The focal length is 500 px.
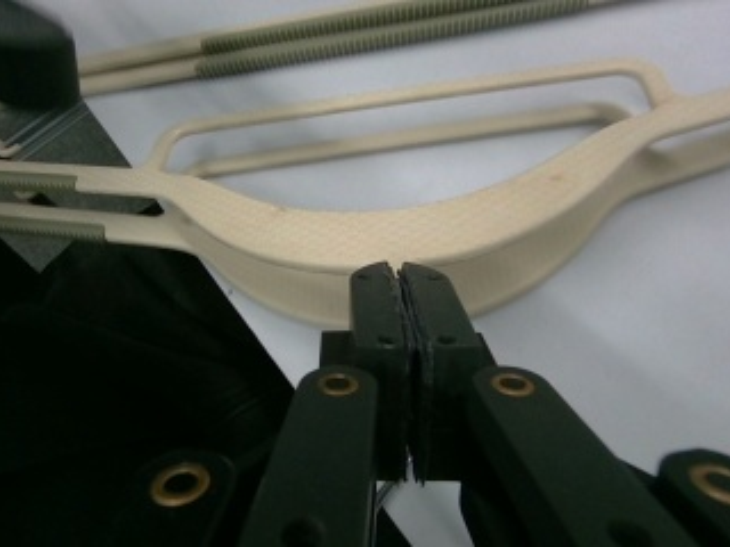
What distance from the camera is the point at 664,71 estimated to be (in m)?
0.16

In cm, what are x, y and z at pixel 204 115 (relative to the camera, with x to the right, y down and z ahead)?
(-6.2, -6.1, 18.9)

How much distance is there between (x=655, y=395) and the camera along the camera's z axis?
0.405 ft

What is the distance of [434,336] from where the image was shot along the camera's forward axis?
72 millimetres

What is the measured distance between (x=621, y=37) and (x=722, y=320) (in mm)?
103

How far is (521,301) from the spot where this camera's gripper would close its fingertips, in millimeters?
44

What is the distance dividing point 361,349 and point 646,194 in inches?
4.60

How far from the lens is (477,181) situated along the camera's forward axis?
0.516 feet

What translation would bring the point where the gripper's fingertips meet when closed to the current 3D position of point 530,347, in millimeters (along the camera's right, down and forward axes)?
(38, 13, 20)

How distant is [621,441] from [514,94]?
11.3 centimetres

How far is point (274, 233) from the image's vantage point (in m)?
0.10

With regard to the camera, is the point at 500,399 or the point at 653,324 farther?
the point at 653,324

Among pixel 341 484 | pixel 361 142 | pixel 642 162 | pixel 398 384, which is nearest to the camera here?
pixel 341 484

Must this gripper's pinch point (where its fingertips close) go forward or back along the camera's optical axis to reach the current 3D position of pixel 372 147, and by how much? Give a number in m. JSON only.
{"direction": "forward", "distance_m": 0.055}

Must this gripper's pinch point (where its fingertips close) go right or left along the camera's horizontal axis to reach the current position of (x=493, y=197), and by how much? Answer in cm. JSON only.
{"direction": "right", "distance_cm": 2.1}

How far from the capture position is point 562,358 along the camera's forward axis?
13.0 cm

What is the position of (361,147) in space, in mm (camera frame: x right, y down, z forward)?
(-1, -43, 168)

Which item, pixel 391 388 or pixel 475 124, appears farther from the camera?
pixel 475 124

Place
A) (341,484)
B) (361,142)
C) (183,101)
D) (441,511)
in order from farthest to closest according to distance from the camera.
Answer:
(183,101) > (361,142) > (441,511) > (341,484)

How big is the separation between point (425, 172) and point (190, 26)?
132 mm

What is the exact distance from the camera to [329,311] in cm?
11.7

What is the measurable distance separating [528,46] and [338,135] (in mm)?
75

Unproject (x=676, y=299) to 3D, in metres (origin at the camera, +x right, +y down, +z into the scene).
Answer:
(0.082, 0.007, 0.132)

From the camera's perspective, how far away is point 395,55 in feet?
0.61

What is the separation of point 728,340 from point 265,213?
11.8 cm

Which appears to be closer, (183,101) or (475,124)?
(475,124)

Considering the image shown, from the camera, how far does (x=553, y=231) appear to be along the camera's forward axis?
0.14m
